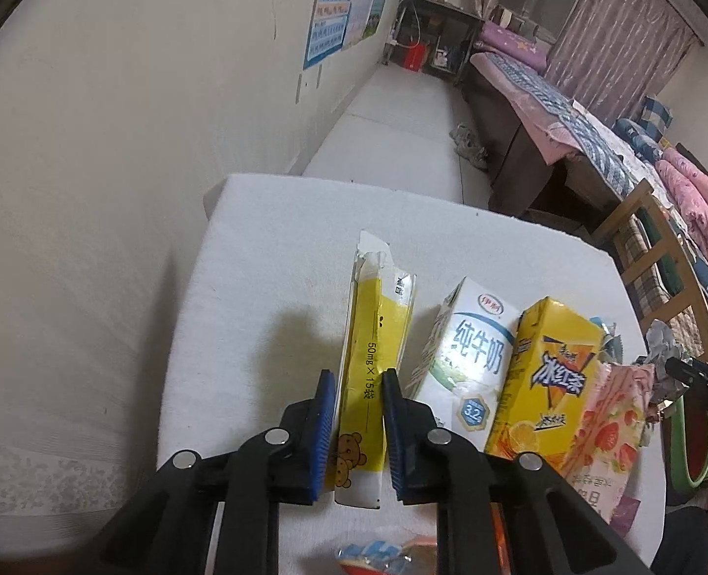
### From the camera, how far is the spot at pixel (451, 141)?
136.9 centimetres

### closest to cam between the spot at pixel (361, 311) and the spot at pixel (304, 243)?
The spot at pixel (361, 311)

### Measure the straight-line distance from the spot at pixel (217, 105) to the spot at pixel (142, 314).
33.1 centimetres

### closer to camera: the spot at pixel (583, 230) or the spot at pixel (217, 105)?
The spot at pixel (217, 105)

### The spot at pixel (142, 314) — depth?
35.3 centimetres

